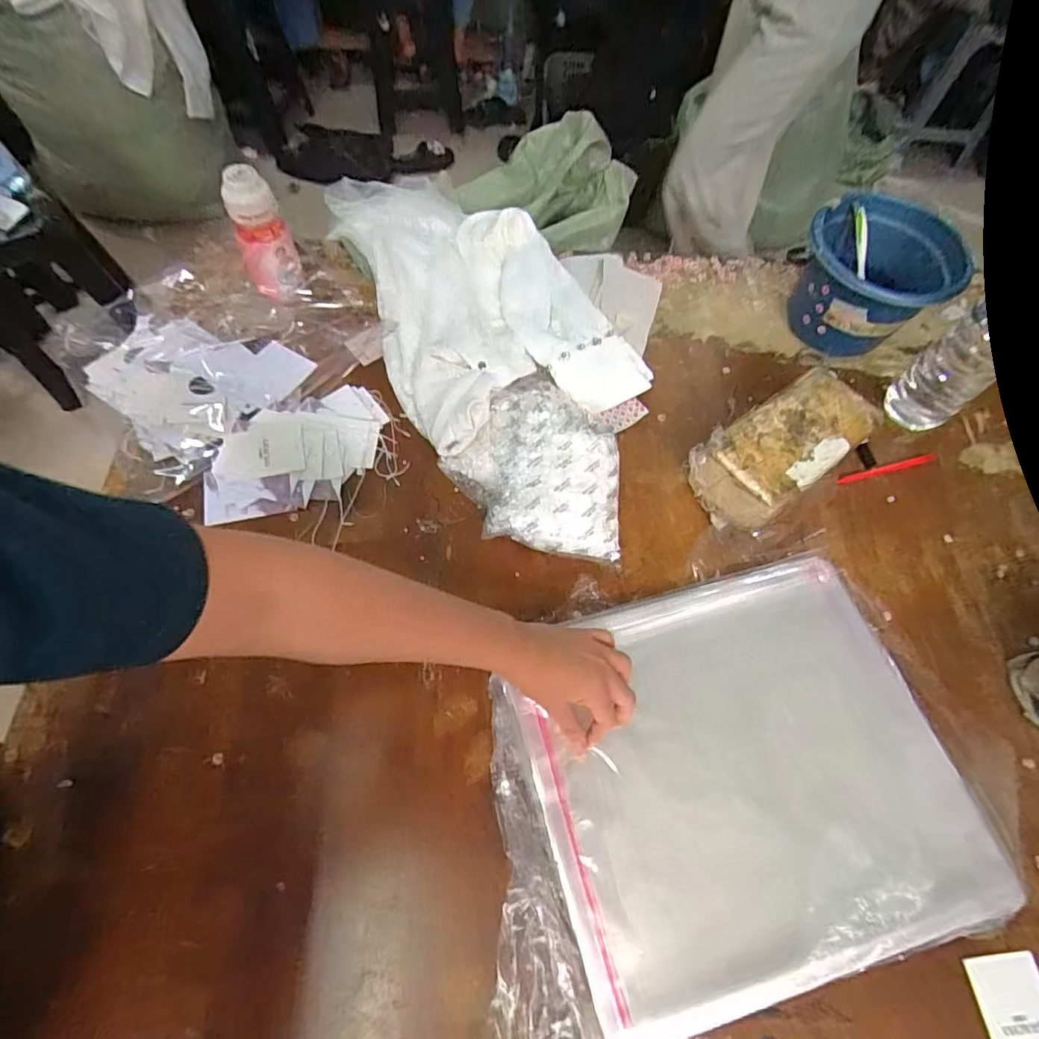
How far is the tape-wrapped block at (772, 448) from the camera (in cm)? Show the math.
Edges: (703, 510), (854, 390)
True span ≈ 22.7 cm
Span in pixels = √((854 - 703)² + (510 - 390)²) = 193 px
Focal length ≈ 530 px
Distance from the camera = focal length · true span / span in pixels = 530 · 22.7 / 193 = 62.3 cm
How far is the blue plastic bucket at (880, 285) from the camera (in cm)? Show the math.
Edges: (799, 276), (972, 275)
True span ≈ 23.4 cm
Span in pixels = √((972 - 799)² + (276 - 275)²) = 173 px
Distance from the camera = focal length · true span / span in pixels = 530 · 23.4 / 173 = 71.7 cm
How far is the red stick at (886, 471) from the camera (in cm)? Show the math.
Edges: (836, 481), (935, 456)
True span ≈ 12.7 cm
Span in pixels = √((935 - 836)² + (481 - 456)²) = 102 px
Distance from the camera = focal length · true span / span in pixels = 530 · 12.7 / 102 = 66.0 cm
